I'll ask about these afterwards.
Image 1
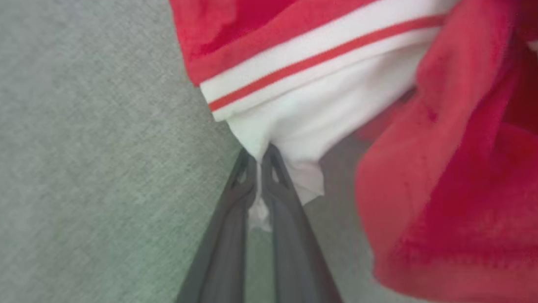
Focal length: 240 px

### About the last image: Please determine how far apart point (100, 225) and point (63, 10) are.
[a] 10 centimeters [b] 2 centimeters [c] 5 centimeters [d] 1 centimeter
a

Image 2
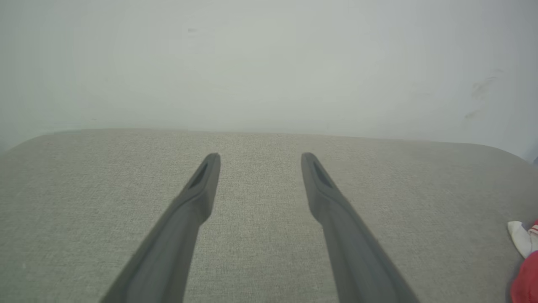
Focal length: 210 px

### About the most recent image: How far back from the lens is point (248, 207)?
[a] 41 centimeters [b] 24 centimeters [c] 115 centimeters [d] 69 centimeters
b

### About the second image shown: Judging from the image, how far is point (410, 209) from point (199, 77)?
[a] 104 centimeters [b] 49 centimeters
b

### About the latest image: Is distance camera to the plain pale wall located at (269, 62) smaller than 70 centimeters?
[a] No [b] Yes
b

